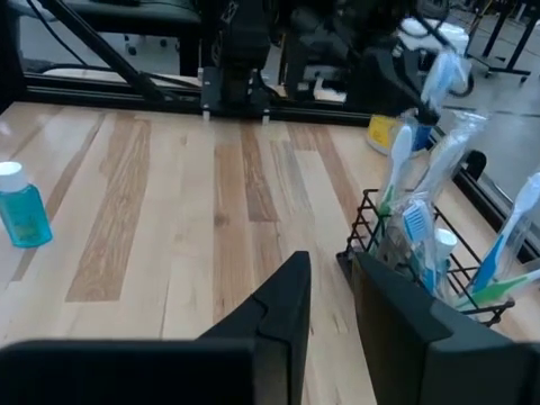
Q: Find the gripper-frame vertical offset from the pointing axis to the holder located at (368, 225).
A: Go 3.8 inches down.
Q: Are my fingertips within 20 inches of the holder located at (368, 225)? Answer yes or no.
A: Yes.
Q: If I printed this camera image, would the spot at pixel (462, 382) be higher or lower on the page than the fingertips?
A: The spot at pixel (462, 382) is lower in the camera image.
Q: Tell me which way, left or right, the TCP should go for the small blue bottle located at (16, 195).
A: The answer is left.
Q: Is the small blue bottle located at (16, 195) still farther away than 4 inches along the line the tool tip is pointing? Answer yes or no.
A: Yes.
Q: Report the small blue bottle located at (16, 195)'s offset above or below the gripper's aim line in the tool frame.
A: It's 2.1 inches down in the gripper's frame.
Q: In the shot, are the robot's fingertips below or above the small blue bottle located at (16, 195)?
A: The robot's fingertips appear below the small blue bottle located at (16, 195) in the shot.
